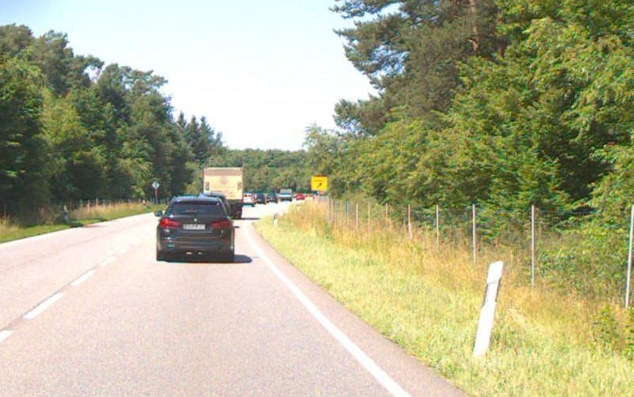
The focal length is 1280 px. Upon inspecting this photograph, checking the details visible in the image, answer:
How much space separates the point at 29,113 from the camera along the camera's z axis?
70018mm

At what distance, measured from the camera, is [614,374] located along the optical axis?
1052 centimetres

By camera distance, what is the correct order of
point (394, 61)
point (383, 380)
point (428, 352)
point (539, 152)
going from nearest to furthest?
point (383, 380), point (428, 352), point (539, 152), point (394, 61)

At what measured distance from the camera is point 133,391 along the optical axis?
1005 cm

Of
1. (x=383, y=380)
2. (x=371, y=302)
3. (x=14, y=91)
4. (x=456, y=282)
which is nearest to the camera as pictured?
(x=383, y=380)

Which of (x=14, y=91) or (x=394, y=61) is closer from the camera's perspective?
(x=394, y=61)

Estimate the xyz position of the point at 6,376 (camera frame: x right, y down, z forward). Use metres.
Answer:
(-2.61, 1.43, 10.65)

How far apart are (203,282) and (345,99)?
37147 mm

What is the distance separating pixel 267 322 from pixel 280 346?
249 cm

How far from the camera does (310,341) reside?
13.7m

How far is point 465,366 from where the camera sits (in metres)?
11.2

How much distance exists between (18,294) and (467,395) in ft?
34.9

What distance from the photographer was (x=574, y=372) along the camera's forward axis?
419 inches

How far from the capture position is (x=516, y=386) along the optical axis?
32.7ft

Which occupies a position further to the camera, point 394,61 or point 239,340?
point 394,61

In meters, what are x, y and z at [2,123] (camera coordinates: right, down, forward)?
(-14.94, -3.40, 60.02)

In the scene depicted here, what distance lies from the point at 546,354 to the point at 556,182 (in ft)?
96.5

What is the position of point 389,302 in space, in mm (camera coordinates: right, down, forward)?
(932, 1289, 16779)

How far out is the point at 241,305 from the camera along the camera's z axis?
1813cm

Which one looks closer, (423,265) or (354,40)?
(423,265)

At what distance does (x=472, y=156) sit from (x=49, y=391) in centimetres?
3190

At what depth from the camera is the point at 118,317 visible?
52.9 feet

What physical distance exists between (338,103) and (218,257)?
101 ft
